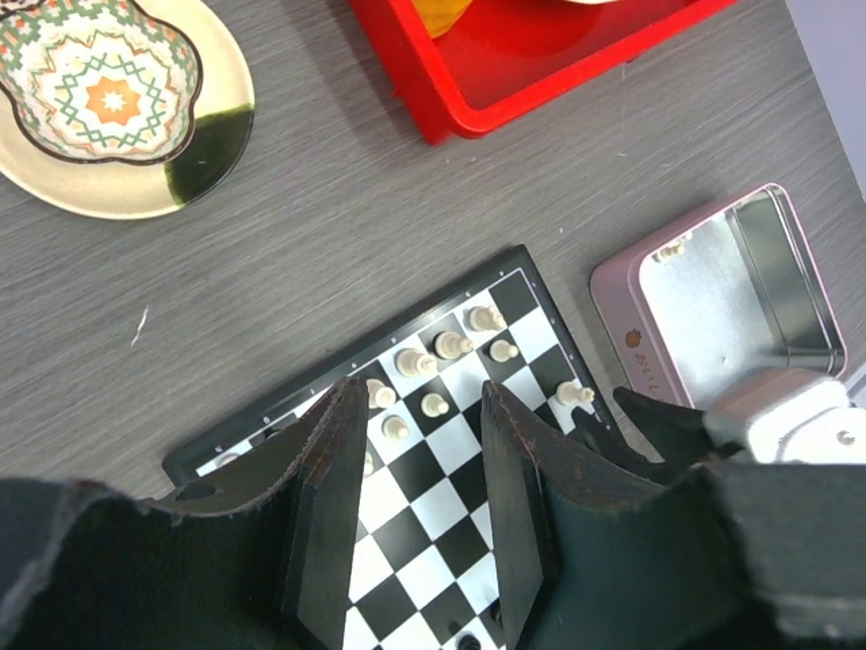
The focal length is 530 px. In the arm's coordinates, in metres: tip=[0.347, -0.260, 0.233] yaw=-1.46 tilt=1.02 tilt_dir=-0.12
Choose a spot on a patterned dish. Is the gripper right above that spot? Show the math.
Patterned dish: at (102, 90)
Going straight down, the gripper lands at: (311, 386)
Gap right in the picture ≈ -0.126 m
Gap up in the picture ≈ 0.169 m
Picture right, in the arm's axes = (cos(yaw), sin(yaw)) = (cos(-1.46), sin(-1.46)) = (0.111, -0.994)
Picture up, in the arm's axes = (-sin(yaw), cos(yaw)) = (0.994, 0.111)
Move = gap right * picture right + gap up * picture up = -0.126 * (0.111, -0.994) + 0.169 * (0.994, 0.111) = (0.154, 0.144) m
Goal = tip + move = (0.347, -0.260) + (0.154, 0.144) = (0.501, -0.116) m
Distance to move = sqrt(0.154^2 + 0.144^2) = 0.211 m
Lined up (within 0.02 m)? 0.211 >= 0.02, so no
